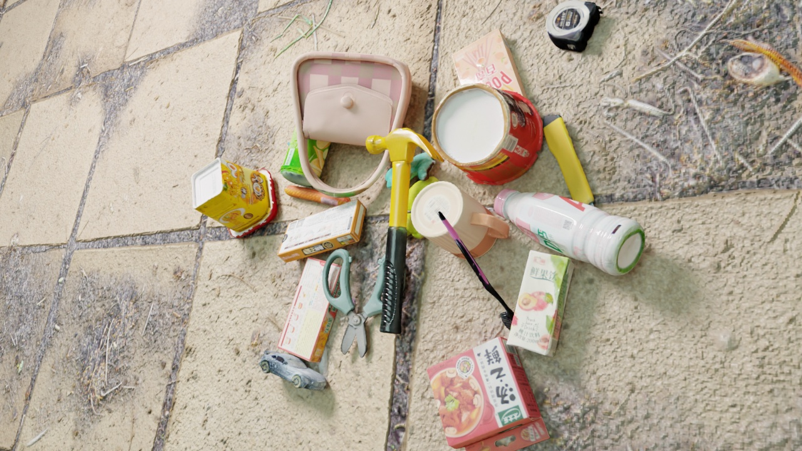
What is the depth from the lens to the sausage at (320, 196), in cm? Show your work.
Opposite edges: (285, 188), (347, 202)
Real span parallel to the image plane ≈ 11.2 cm
Apparent span = sqrt((347 - 285)^2 + (202 - 188)^2) = 64 px
Focal length ≈ 570 px
Depth = focal length * real span / apparent span = 570 * 11.2 / 64 = 99.8 cm
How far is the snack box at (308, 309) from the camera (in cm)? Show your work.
Opposite edges: (335, 264), (303, 359)
Real span parallel to the image plane ≈ 16.1 cm
Apparent span = sqrt((335 - 303)^2 + (359 - 264)^2) = 100 px
Depth = focal length * real span / apparent span = 570 * 16.1 / 100 = 91.8 cm
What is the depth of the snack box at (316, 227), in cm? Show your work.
Opposite edges: (280, 247), (364, 218)
Real span parallel to the image plane ≈ 14.8 cm
Apparent span = sqrt((364 - 280)^2 + (247 - 218)^2) = 89 px
Depth = focal length * real span / apparent span = 570 * 14.8 / 89 = 94.8 cm
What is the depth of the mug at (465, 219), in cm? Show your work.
Opposite edges: (417, 193), (491, 248)
Real span parallel to the image plane ≈ 12.3 cm
Apparent span = sqrt((491 - 417)^2 + (248 - 193)^2) = 92 px
Depth = focal length * real span / apparent span = 570 * 12.3 / 92 = 76.2 cm
